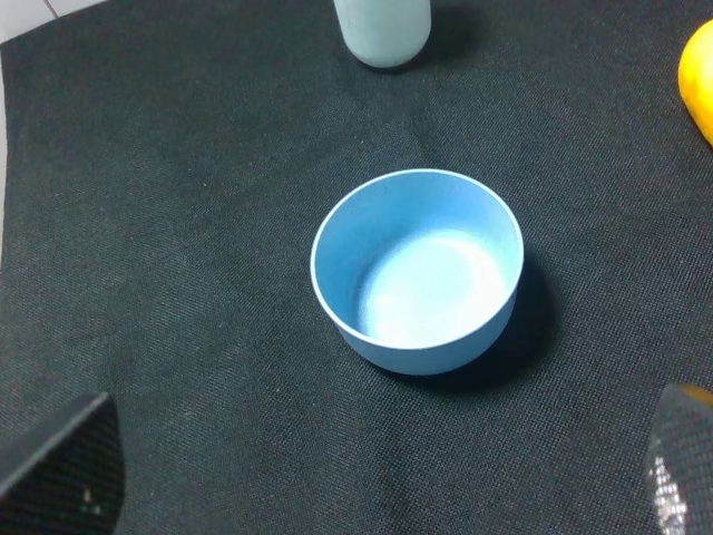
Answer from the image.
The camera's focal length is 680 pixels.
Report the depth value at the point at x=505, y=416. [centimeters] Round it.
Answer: Maybe 36 cm.
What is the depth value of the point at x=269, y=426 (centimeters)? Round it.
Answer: 37 cm from the camera.
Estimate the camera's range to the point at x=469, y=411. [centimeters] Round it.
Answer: Roughly 36 cm from the viewpoint.
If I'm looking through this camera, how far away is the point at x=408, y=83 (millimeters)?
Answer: The depth is 502 mm.
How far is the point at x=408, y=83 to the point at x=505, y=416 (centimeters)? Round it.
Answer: I get 26 cm.
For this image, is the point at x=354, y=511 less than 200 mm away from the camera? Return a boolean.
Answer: false
